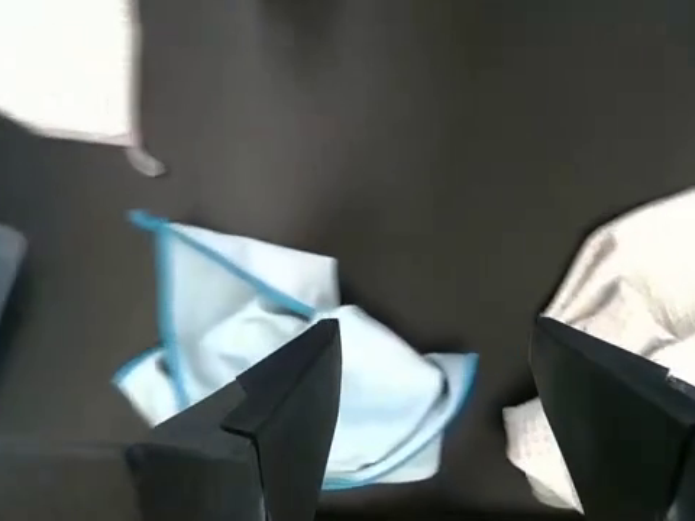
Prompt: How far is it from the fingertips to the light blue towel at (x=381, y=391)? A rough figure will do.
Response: 7 inches, roughly.

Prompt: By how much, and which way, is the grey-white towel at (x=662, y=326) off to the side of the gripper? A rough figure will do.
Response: Roughly 7 inches right for the grey-white towel at (x=662, y=326).

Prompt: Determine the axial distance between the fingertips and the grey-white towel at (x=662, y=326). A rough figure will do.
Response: The grey-white towel at (x=662, y=326): 8 inches.

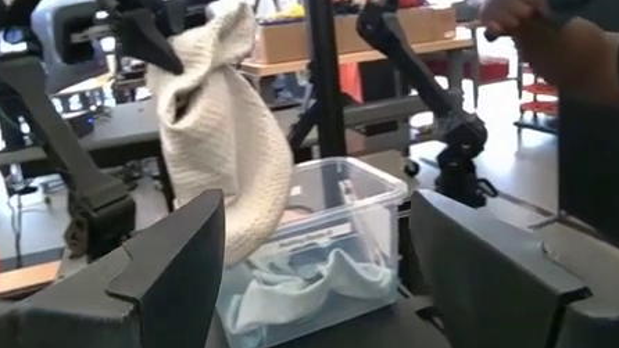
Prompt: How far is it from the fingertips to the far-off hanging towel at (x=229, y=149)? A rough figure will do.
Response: 12 inches, roughly.

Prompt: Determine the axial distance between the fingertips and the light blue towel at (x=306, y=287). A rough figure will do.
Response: The light blue towel at (x=306, y=287): 12 inches.

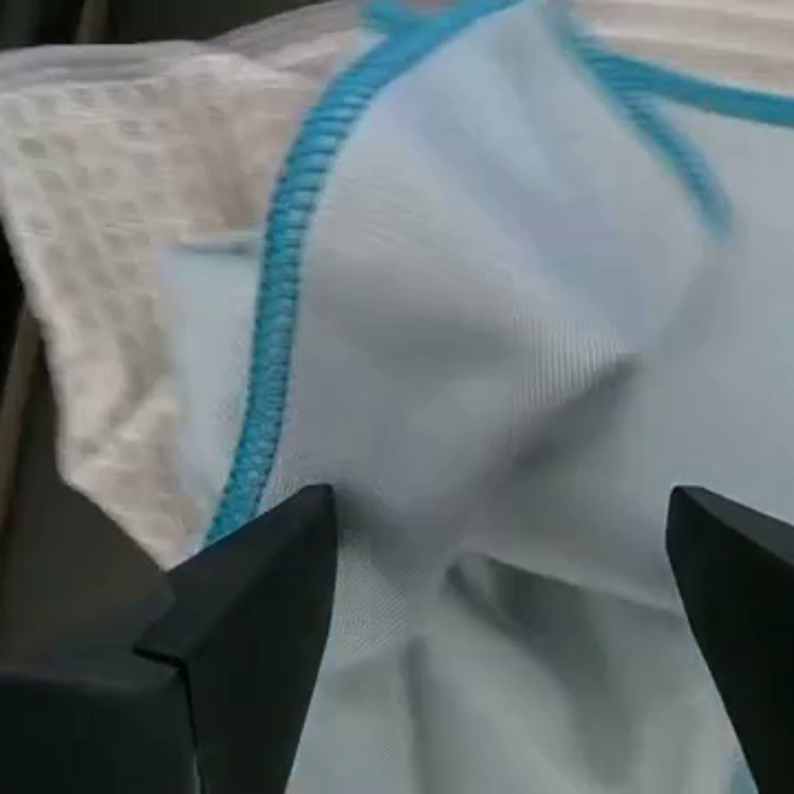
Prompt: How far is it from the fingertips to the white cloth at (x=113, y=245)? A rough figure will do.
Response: 4 inches, roughly.

